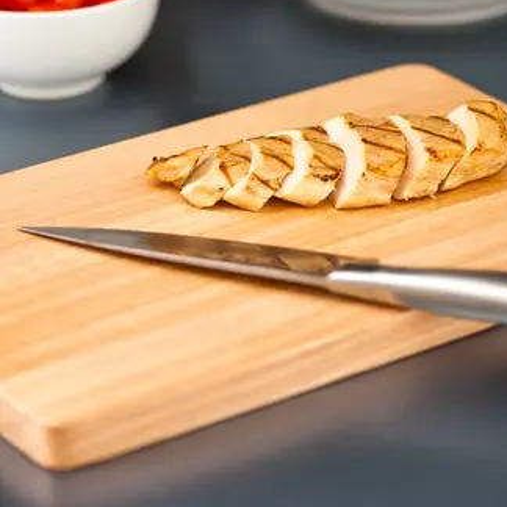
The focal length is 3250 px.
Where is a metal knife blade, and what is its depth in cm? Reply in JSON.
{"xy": [205, 252], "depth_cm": 139.8}
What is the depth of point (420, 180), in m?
1.452
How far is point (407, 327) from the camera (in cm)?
137.6
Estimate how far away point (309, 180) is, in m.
1.438
